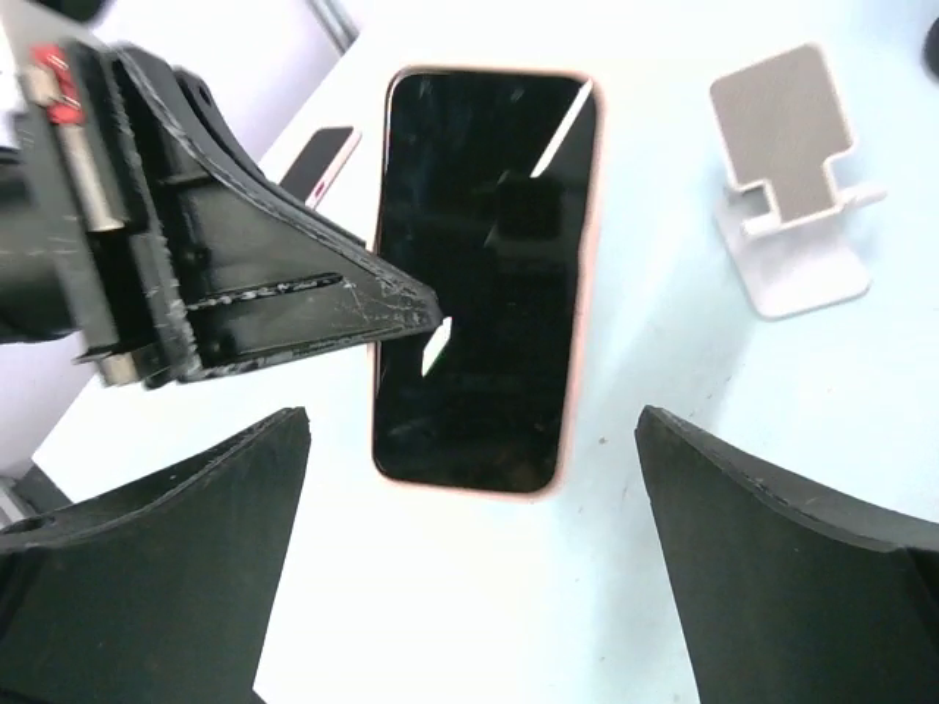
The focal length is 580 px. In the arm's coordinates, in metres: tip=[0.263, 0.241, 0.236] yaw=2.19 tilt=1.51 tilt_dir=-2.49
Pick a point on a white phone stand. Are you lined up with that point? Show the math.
White phone stand: pixel (778, 106)
Going straight down, the gripper lands at: (643, 598)
Error right in the picture: about 0.134 m
Error up in the picture: about 0.223 m
Picture right, in the arm's axes = (cos(yaw), sin(yaw)) = (cos(2.19), sin(2.19)) = (-0.580, 0.814)
Picture up, in the arm's axes = (-sin(yaw), cos(yaw)) = (-0.814, -0.580)
Move = error right * picture right + error up * picture up = 0.134 * (-0.580, 0.814) + 0.223 * (-0.814, -0.580) = (-0.259, -0.020) m
New position = tip + move = (0.263, 0.241) + (-0.259, -0.020) = (0.004, 0.221) m
Distance to move = sqrt((-0.259)^2 + (-0.020)^2) = 0.260 m
Lined up (within 0.02 m)? 0.260 >= 0.02, so no
